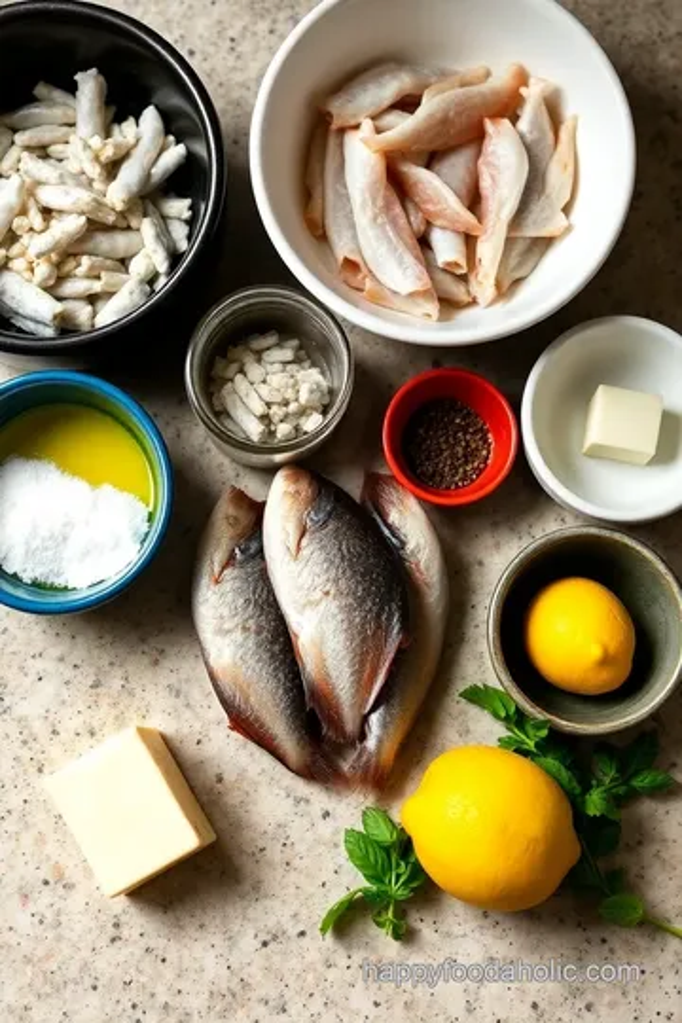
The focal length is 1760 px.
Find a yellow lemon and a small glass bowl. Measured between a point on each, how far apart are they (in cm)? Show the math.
Yellow lemon: pixel (491, 828), depth ≈ 76.3 cm
Small glass bowl: pixel (264, 321), depth ≈ 83.7 cm
Difference in the image plane ≈ 25.0 cm
Depth difference = 83.7 − 76.3 = 7.4 cm
Total distance = √(difference in the image plane² + depth difference²) = √(25.0² + 7.4²) = 26.1 cm
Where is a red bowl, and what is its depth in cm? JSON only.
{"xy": [470, 398], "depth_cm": 83.3}
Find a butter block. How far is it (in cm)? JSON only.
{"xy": [129, 809], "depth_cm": 80.4}
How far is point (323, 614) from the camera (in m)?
0.802
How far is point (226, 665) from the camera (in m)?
0.809
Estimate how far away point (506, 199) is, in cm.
77.7
